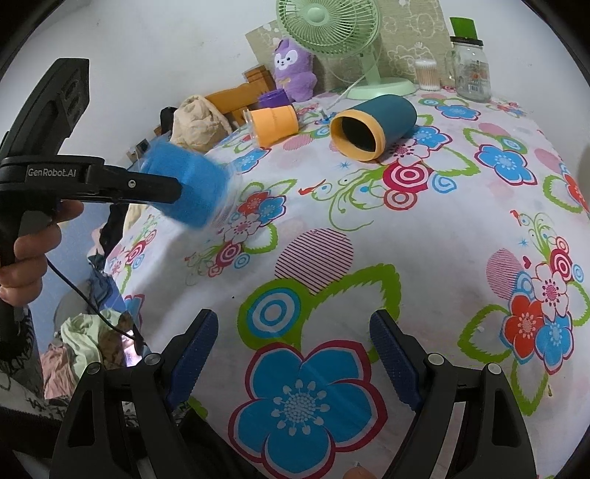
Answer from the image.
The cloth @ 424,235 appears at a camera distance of 14.3 centimeters.
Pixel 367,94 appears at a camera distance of 37.9 centimeters.
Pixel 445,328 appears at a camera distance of 10.1 centimeters.
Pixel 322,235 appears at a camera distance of 17.9 centimeters.
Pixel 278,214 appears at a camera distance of 21.9 centimeters.
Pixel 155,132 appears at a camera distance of 110.1 centimeters.
